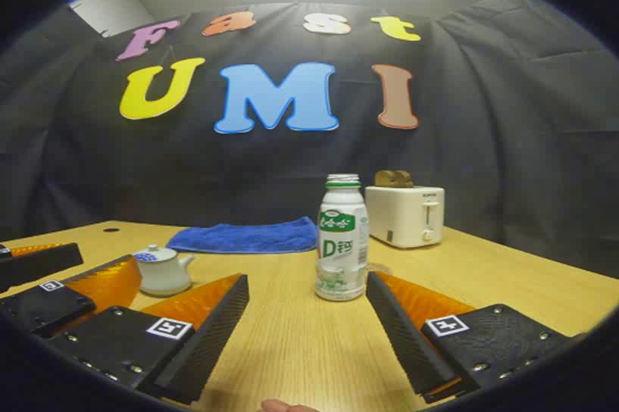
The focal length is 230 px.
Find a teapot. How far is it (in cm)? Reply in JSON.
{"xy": [164, 269], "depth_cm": 24.8}
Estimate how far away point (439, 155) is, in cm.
65.4
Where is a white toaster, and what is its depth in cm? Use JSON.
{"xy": [404, 216], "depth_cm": 46.1}
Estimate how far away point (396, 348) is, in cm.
7.8
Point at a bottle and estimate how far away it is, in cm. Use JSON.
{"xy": [342, 245], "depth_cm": 25.7}
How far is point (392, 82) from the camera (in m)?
0.618
